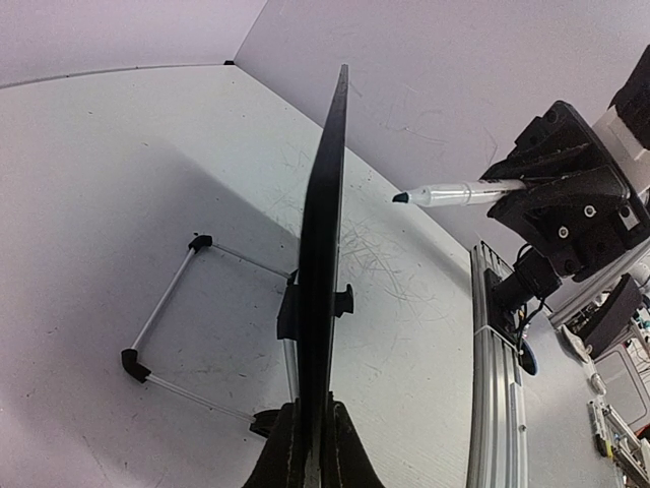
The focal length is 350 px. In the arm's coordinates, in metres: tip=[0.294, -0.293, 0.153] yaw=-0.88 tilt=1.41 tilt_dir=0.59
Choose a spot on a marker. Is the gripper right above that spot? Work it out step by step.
Marker: pixel (479, 192)
Going straight down, the gripper lands at: (195, 485)
Offset right in the picture: about 0.040 m
Offset up in the picture: about 0.072 m
Picture right, in the arm's axes = (cos(yaw), sin(yaw)) = (cos(-0.88), sin(-0.88)) = (0.637, -0.771)
Picture up, in the arm's axes = (-sin(yaw), cos(yaw)) = (0.771, 0.637)
Move = offset right * picture right + offset up * picture up = 0.040 * (0.637, -0.771) + 0.072 * (0.771, 0.637) = (0.081, 0.015) m
Goal = tip + move = (0.294, -0.293) + (0.081, 0.015) = (0.375, -0.278) m
Distance to move = sqrt(0.081^2 + 0.015^2) = 0.082 m
Lined up (within 0.02 m)? 0.082 >= 0.02, so no
